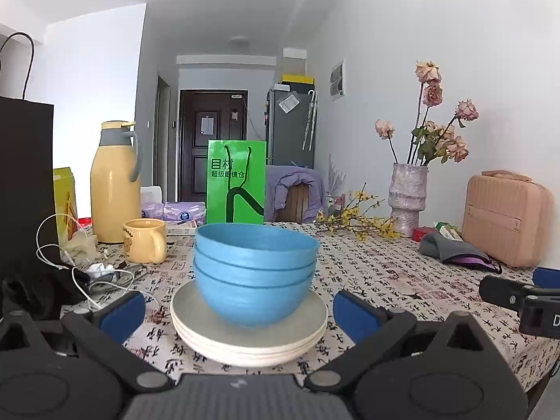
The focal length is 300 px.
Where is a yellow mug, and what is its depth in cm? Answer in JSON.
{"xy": [145, 236], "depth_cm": 57.8}
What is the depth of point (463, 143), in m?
0.694
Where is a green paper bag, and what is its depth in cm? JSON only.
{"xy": [235, 193], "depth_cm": 87.7}
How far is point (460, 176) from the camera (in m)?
0.981
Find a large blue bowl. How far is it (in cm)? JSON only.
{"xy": [263, 241], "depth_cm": 41.5}
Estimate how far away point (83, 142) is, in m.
2.848
